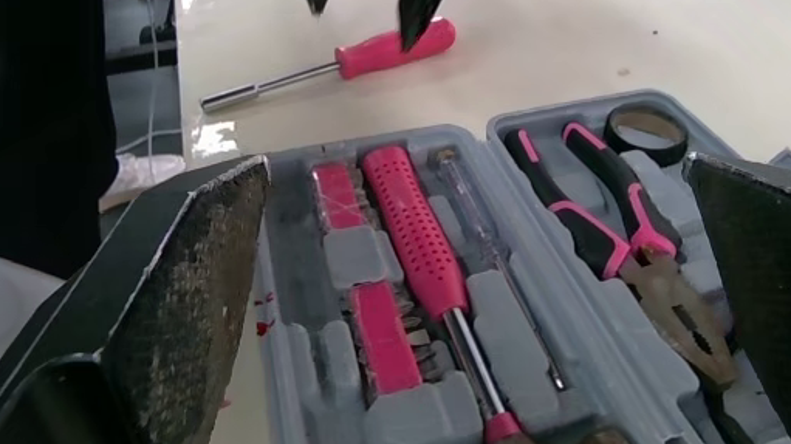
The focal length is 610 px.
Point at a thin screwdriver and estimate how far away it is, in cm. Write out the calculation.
Location: (380, 53)
Endpoints: (201, 100), (455, 32)
Size in the image = √((455 − 201)² + (100 − 32)²) = 263 px
Actual size ≈ 16.8 cm
Distance = focal length × actual size / size in the image = 610 × 16.8 / 263 = 39.0 cm
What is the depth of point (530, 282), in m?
0.243
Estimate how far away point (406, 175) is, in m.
0.285
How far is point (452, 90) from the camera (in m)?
0.378
